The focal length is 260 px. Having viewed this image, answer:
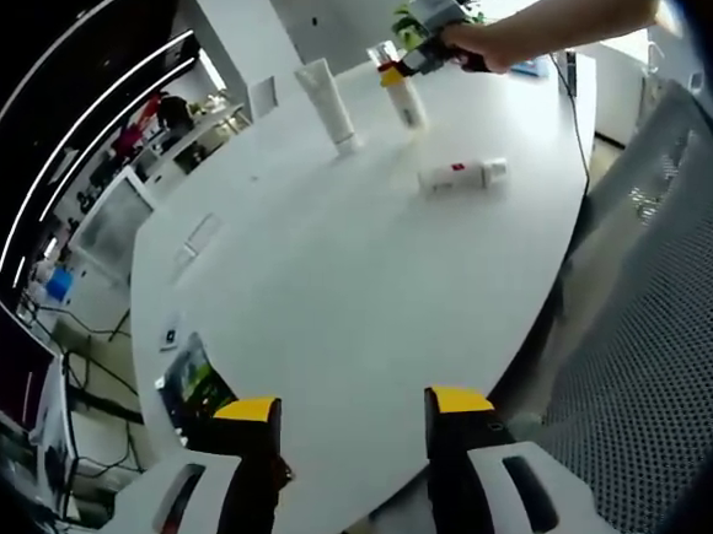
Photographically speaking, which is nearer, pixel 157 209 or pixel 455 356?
pixel 455 356

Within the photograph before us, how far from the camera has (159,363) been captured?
30.3 centimetres

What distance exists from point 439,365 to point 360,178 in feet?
0.96

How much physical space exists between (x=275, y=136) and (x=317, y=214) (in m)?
0.47

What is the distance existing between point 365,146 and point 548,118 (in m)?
0.38

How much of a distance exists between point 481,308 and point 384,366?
99mm

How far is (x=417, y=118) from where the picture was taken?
1.232 ft

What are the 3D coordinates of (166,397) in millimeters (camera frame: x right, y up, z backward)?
(-266, -180, -258)

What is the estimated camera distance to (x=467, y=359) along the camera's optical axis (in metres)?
0.19

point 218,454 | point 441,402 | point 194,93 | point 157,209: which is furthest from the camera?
point 194,93

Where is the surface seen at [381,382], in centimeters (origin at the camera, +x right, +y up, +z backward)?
(2.1, -9.7, -20.3)

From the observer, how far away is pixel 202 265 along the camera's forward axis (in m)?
0.40

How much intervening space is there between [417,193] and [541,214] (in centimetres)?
16.1

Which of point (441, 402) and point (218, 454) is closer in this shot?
point (218, 454)

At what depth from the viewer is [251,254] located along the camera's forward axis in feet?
1.20

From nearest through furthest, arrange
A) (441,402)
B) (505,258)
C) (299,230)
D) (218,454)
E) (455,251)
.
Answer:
(218,454) < (441,402) < (505,258) < (455,251) < (299,230)

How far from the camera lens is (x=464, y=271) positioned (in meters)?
0.24

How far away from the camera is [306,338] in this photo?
252 mm

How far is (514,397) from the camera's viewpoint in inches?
6.29

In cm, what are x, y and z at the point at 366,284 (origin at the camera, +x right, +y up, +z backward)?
(1.1, -1.8, -26.7)

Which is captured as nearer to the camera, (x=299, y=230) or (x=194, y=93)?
(x=299, y=230)

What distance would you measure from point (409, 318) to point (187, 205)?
708mm

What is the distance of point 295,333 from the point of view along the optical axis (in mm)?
260
